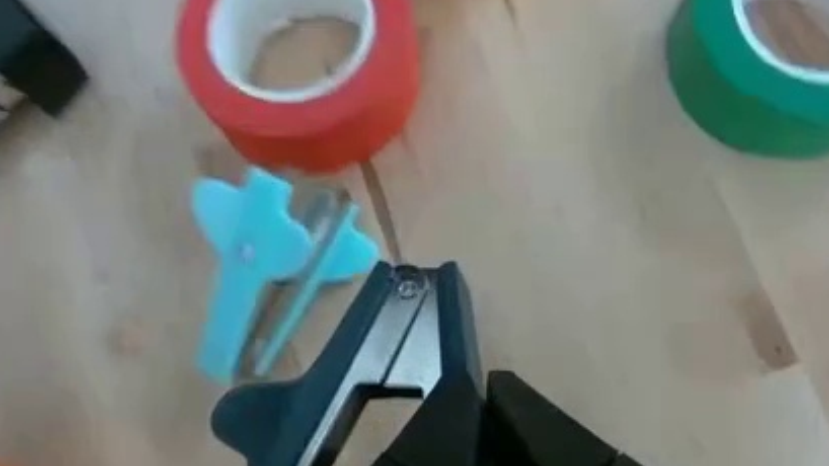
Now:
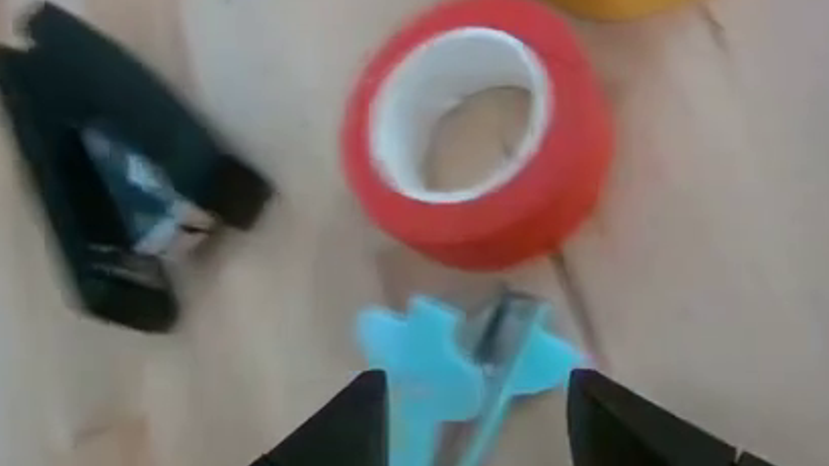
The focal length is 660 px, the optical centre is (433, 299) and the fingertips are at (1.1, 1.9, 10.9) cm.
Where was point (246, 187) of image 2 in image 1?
[58, 70]
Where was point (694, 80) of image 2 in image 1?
[487, 38]
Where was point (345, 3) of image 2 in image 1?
out of view
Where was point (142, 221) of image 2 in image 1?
out of view
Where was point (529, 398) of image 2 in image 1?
[332, 286]
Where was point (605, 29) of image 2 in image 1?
out of view
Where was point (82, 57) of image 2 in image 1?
out of view
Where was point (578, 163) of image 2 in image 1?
[395, 84]
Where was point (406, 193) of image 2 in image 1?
[237, 87]
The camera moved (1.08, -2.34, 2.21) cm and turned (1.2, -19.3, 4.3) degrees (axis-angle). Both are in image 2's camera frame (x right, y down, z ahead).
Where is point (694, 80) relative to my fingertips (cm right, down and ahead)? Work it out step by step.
Same point in image 1: (487, 38)
Lens distortion: small
Without the rotation = (487, 38) rotated by (-1.2, 19.3, -4.3) degrees = (703, 20)
Parallax in y = 20 - 80 = -60 px
Pixels from centre = 20 - 299 = -279 px
Depth = (focal length * move down - pixels from centre * move ahead) / parallax = (660 * (-2.34) - (-279) * 2.21) / (-60) = (-1544.4 - (-616.59)) / (-60) = -927.81 / (-60) = 15.5 cm
Right of the camera = (x - centre x) * depth / focal length = (694 - 433) * 15.5 / 660 = 6.1 cm
Down from the camera = (y - centre y) * depth / focal length = (80 - 299) * 15.5 / 660 = -5.1 cm
Offset = (right, down, depth) - fingertips = (6.1, -5.1, 15.5) - (1.1, 1.9, 10.9) = (5.0, -7.0, 4.6) cm
Is that point where the fingertips would close? no
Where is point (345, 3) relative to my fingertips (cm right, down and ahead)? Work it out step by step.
Same point in image 1: out of view, so can't triangulate
Depth ~ 20.5 cm
Right of the camera = (x - centre x) * depth / focal length = (345 - 433) * 20.5 / 660 = -2.7 cm
Down from the camera = (y - centre y) * depth / focal length = (3 - 299) * 20.5 / 660 = -9.2 cm
Offset = (right, down, depth) - fingertips = (-2.7, -9.2, 20.5) - (1.1, 1.9, 10.9) = (-3.8, -11.1, 9.6) cm
Is that point where the fingertips would close? no
